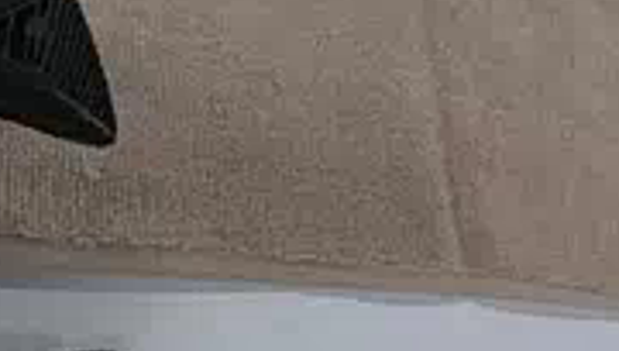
Prompt: For this image, determine the depth of the towel at pixel <300, 94>.
Response: 270 mm

Prompt: I want to know how far the point at <283, 290> is from the camera.
Response: 244 mm

Prompt: Work out whether the point at <197, 338> or the point at <548, 180> is the more distant one.
Response: the point at <548, 180>

Prompt: Can you estimate how far the towel at pixel <300, 94> is from the point at <132, 311>?
Response: 98 mm

Prompt: For this photo, is the point at <507, 170> or the point at <132, 311> closer to the camera?
Response: the point at <132, 311>

